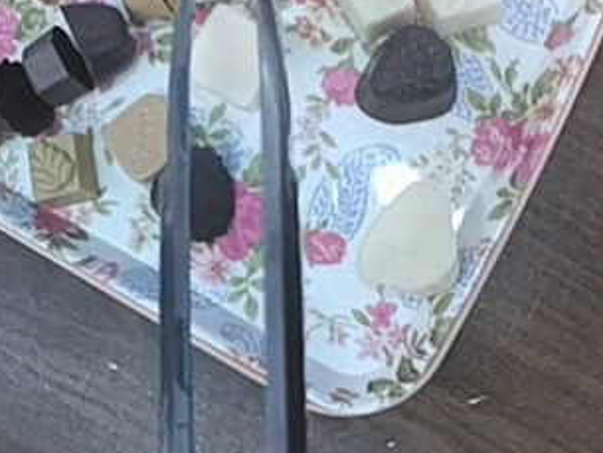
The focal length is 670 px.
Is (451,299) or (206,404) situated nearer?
(451,299)

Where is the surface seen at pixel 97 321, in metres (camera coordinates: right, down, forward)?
(-0.072, 0.033, 0.228)

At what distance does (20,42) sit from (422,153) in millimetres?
152

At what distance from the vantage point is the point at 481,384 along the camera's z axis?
21.5cm

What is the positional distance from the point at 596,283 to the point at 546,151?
0.160 ft

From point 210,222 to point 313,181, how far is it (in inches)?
1.43

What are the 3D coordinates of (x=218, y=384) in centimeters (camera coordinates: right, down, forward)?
(-2.8, 5.4, 22.2)

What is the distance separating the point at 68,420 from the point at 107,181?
0.289ft

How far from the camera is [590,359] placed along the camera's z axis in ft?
0.697

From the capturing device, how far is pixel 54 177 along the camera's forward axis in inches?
8.28

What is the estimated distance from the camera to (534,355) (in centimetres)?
21.4

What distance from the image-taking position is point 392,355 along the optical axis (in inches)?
8.33

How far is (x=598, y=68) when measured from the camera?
0.723 ft

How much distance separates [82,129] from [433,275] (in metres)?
0.130

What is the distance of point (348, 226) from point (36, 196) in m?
0.104

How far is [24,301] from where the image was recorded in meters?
0.231

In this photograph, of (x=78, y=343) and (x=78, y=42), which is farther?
(x=78, y=343)

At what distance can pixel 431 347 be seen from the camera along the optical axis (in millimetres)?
197

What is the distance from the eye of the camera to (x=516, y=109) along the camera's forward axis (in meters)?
0.216

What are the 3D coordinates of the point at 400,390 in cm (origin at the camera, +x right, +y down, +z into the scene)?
(3.0, 4.9, 19.7)
